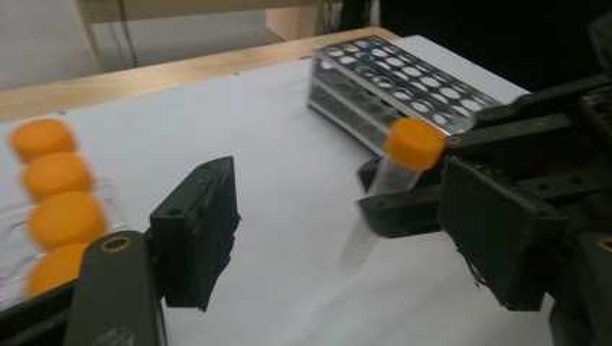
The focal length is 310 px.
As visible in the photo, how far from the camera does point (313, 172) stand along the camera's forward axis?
30.7cm

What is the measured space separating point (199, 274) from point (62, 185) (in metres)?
0.076

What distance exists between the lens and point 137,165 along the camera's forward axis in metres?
0.284

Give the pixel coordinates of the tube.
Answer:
[391,179]

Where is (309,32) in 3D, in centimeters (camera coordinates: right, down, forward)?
(2.2, -82.3, 182.6)

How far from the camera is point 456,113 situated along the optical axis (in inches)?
10.86

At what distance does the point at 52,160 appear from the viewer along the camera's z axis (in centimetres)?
11.7

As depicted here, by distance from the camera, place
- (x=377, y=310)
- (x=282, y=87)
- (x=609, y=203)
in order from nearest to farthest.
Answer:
(x=609, y=203)
(x=377, y=310)
(x=282, y=87)

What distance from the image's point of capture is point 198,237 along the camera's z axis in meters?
0.072

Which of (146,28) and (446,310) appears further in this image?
(146,28)

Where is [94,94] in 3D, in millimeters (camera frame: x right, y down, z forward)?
(-261, -97, 383)

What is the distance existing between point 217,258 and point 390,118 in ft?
0.865

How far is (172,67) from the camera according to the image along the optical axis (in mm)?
453

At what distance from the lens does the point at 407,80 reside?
0.311m

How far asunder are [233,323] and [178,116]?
23.3cm

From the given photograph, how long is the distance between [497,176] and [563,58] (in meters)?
1.109

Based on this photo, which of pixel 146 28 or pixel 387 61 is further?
pixel 146 28

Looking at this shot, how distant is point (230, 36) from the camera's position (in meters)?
2.117
